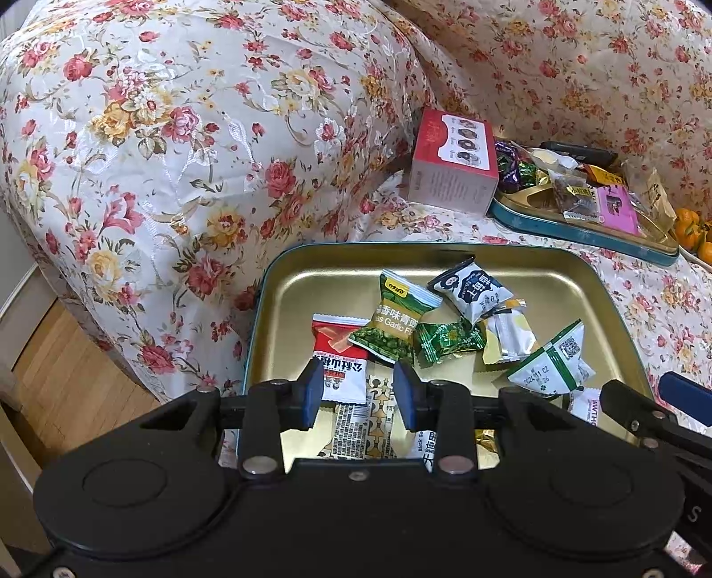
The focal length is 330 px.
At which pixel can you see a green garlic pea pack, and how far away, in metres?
(394, 329), 0.239 metres

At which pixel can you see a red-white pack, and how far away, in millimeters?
(340, 355), 235 millimeters

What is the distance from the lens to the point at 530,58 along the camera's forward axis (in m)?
0.316

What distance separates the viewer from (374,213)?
383 mm

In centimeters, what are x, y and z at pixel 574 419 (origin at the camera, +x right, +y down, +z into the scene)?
(5.6, 3.4, 6.9)

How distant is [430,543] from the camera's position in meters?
0.041

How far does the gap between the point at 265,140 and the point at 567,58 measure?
0.403 m

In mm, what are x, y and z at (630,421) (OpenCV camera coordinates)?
(133, 65, 112)

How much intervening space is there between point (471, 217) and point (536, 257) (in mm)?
101

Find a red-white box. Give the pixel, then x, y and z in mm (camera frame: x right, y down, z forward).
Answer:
(453, 164), at (102, -136, 333)

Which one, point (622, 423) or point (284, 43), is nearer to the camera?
point (622, 423)

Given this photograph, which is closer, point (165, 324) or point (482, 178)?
point (165, 324)

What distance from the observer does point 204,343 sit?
190 mm

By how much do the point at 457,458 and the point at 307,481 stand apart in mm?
31

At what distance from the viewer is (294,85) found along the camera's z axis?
0.705 ft

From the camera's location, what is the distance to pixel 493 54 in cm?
33.9

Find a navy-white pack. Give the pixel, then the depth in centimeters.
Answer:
[471,293], 26.0 centimeters

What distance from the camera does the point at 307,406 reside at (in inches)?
3.93

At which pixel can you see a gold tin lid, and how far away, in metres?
[311,284], 0.292 metres

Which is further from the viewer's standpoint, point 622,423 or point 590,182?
point 590,182

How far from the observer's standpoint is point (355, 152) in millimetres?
287

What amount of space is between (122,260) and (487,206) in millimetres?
360

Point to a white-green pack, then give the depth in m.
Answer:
(552, 366), 0.196 m
